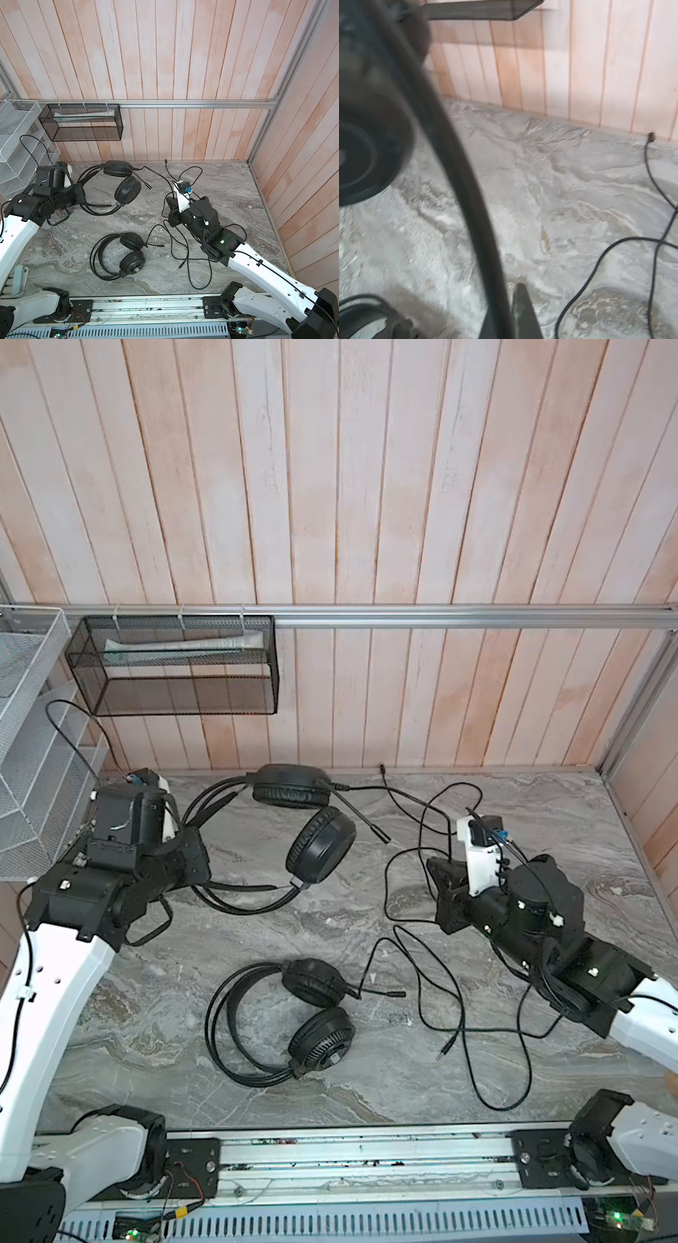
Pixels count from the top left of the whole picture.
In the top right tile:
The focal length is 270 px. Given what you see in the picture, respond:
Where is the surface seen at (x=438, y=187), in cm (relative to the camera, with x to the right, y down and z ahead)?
(-14.5, 3.4, 55.6)

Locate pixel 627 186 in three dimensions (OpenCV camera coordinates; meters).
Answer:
(0.211, 0.026, 0.475)

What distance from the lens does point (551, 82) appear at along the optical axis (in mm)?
628

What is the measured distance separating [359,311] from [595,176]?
0.421 metres

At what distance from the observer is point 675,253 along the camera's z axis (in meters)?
0.385

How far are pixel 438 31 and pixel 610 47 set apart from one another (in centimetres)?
46.9

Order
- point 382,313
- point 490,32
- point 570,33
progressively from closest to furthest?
1. point 382,313
2. point 570,33
3. point 490,32

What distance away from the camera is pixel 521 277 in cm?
40.0

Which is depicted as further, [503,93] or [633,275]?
[503,93]

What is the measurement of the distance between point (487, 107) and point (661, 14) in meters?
0.467

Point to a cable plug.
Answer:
(652,137)

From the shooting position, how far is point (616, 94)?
56.1 centimetres

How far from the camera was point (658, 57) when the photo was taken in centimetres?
47.8

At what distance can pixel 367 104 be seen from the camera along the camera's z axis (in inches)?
5.16

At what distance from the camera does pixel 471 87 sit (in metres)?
0.785

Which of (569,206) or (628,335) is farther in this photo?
(569,206)

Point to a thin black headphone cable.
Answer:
[460, 160]

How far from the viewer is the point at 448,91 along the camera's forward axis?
850mm

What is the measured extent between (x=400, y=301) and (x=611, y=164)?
0.420 m
